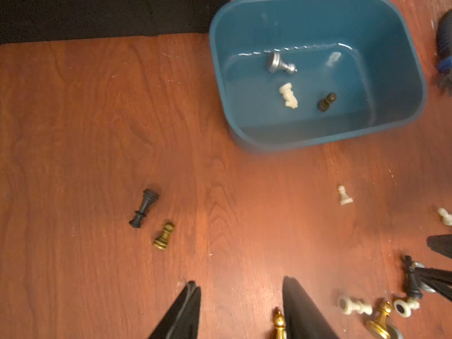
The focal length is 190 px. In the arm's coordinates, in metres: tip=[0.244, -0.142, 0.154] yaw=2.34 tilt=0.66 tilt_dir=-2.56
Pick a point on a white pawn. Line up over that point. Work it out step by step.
White pawn: pixel (363, 308)
Spot straight below the gripper: (227, 239)
Error right in the picture ≈ 0.171 m
Error up in the picture ≈ -0.082 m
Picture right, in the arm's axes = (cos(yaw), sin(yaw)) = (cos(2.34), sin(2.34)) = (-0.696, 0.718)
Picture up, in the arm's axes = (-sin(yaw), cos(yaw)) = (-0.718, -0.696)
Move = error right × picture right + error up × picture up = 0.171 × (-0.696, 0.718) + (-0.082) × (-0.718, -0.696) = (-0.060, 0.180) m
Target = tip + move = (0.244, -0.142) + (-0.060, 0.180) = (0.184, 0.038) m
Length of the move = √((-0.060)² + 0.180²) = 0.190 m
Lined up already (within 0.02 m)? 0.190 ≥ 0.02, so no
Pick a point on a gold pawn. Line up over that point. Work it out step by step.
Gold pawn: pixel (160, 242)
Spot straight below the gripper: (227, 239)
Error right in the picture ≈ -0.076 m
Error up in the picture ≈ 0.001 m
Picture right, in the arm's axes = (cos(yaw), sin(yaw)) = (cos(2.34), sin(2.34)) = (-0.696, 0.718)
Picture up, in the arm's axes = (-sin(yaw), cos(yaw)) = (-0.718, -0.696)
Move = error right × picture right + error up × picture up = -0.076 × (-0.696, 0.718) + 0.001 × (-0.718, -0.696) = (0.052, -0.055) m
Target = tip + move = (0.244, -0.142) + (0.052, -0.055) = (0.296, -0.197) m
Length of the move = √(0.052² + (-0.055)²) = 0.076 m
Lined up already (within 0.02 m)? 0.076 ≥ 0.02, so no
